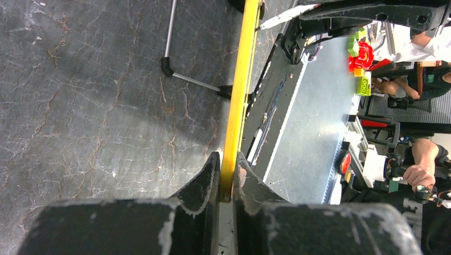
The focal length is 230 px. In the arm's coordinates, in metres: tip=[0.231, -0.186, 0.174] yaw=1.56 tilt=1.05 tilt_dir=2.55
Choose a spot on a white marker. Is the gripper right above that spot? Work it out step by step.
White marker: pixel (295, 11)
Spot straight below the gripper: (128, 137)
Error right in the picture ~ 0.131 m
Error up in the picture ~ 0.136 m
Picture right, in the arm's axes = (cos(yaw), sin(yaw)) = (cos(1.56), sin(1.56)) = (0.011, 1.000)
Picture up, in the arm's axes = (-sin(yaw), cos(yaw)) = (-1.000, 0.011)
Move = error right * picture right + error up * picture up = 0.131 * (0.011, 1.000) + 0.136 * (-1.000, 0.011) = (-0.135, 0.132) m
Target = tip + move = (0.231, -0.186) + (-0.135, 0.132) = (0.096, -0.054) m
Distance to move = sqrt((-0.135)**2 + 0.132**2) = 0.189 m
Lined up (within 0.02 m)? 0.189 >= 0.02, so no
